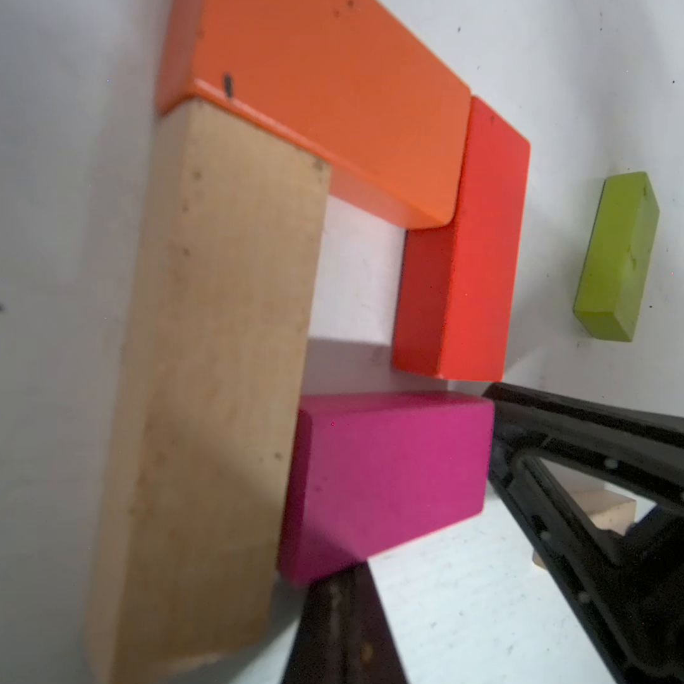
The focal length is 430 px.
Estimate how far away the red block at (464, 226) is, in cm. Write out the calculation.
Real size ≈ 6.0 cm
Edges: (445, 379), (481, 101)
Size in the image = √((481 - 445)² + (379 - 101)²) = 280 px
Depth = focal length × real size / size in the image = 430 × 6.0 / 280 = 9.2 cm
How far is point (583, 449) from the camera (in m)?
0.109
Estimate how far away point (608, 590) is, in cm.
11.0
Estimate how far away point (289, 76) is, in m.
0.064
